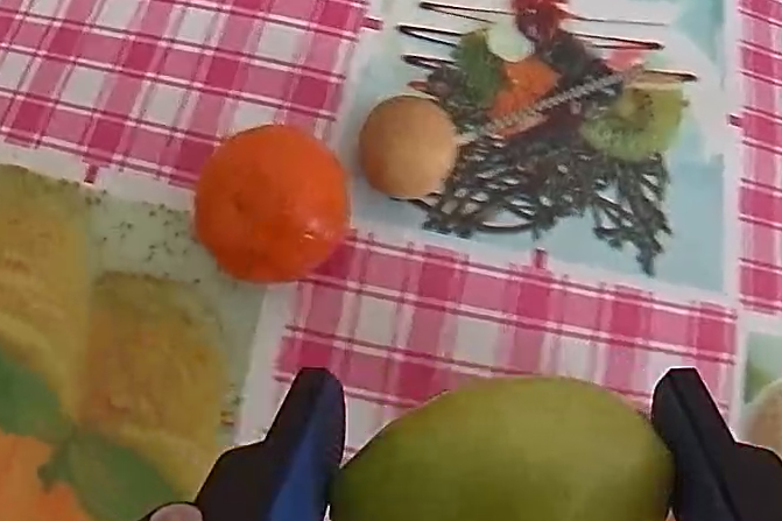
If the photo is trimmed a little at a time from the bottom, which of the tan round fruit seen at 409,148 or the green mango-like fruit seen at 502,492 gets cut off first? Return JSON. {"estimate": "the green mango-like fruit"}
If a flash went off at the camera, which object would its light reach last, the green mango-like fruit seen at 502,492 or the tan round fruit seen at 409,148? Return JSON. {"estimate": "the tan round fruit"}
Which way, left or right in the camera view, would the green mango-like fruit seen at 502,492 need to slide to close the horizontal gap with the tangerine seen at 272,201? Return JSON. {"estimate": "left"}
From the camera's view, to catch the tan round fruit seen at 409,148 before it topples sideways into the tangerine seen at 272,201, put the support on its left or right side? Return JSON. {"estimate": "left"}
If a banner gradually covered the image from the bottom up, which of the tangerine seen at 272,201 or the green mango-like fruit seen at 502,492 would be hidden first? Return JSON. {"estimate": "the green mango-like fruit"}
